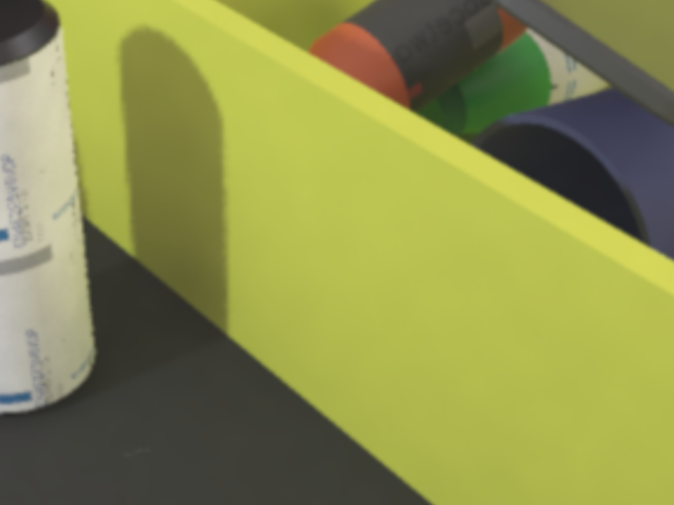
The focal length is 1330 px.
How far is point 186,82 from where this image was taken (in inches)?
16.79

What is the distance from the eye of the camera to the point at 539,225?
12.77 inches

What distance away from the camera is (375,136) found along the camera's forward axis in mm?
361

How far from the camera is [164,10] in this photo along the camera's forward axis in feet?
1.38

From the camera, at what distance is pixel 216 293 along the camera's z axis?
1.525 feet

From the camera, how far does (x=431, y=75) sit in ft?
1.65

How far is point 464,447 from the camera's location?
38.4cm
